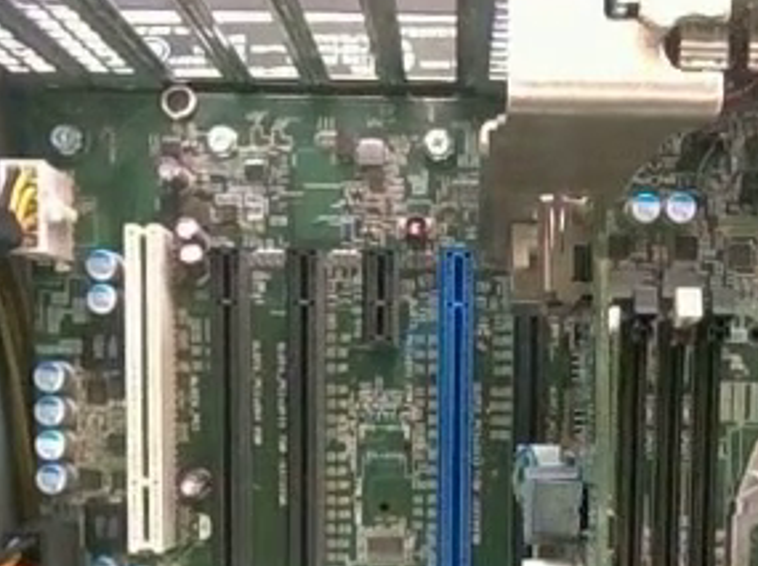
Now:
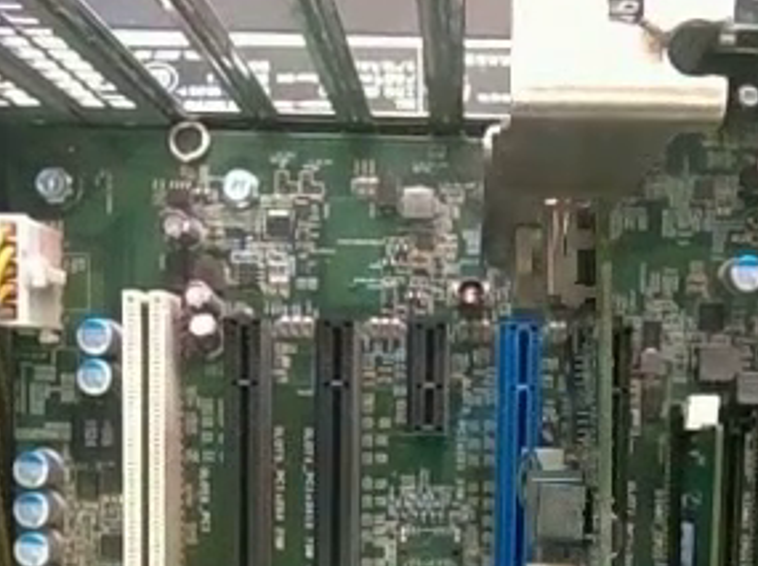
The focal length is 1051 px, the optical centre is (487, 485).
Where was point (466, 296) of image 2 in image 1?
[411, 229]
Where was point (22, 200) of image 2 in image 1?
[39, 152]
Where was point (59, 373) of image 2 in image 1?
[72, 298]
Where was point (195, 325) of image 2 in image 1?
[185, 254]
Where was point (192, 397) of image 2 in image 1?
[183, 317]
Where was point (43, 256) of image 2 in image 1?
[59, 197]
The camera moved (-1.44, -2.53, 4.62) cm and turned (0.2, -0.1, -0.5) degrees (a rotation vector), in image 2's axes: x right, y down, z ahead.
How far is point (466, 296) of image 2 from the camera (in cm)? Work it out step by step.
In image 1: (411, 229)
Lens distortion: small
With the camera's turn undone = (411, 229) rotated by (-0.2, 0.1, 0.5) degrees = (415, 232)
Shift in y = 232 − 296 = -64 px
Pixels from centre = 232 − 485 = -253 px
Depth = (focal length × move down − pixels from centre × move ahead) ÷ shift = (1051 × (-2.53) − (-253) × 4.62) ÷ (-64) = (-2659.03 − (-1168.86)) ÷ (-64) = -1490.17 ÷ (-64) = 23.3 cm
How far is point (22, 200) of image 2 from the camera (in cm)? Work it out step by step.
In image 1: (39, 152)
Lens distortion: small
With the camera's turn undone = (39, 152) rotated by (-0.2, 0.1, 0.5) degrees = (45, 152)
Shift in y = 152 − 200 = -48 px
Pixels from centre = 152 − 485 = -333 px
Depth = (focal length × move down − pixels from centre × move ahead) ÷ shift = (1051 × (-2.53) − (-333) × 4.62) ÷ (-48) = (-2659.03 − (-1538.46)) ÷ (-48) = -1120.57 ÷ (-48) = 23.3 cm
